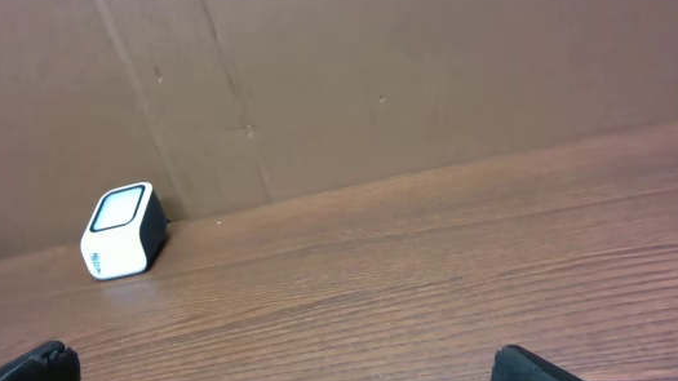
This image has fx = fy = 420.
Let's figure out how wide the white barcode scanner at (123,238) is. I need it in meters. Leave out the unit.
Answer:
0.118
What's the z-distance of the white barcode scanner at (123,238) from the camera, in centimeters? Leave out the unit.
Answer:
54.7
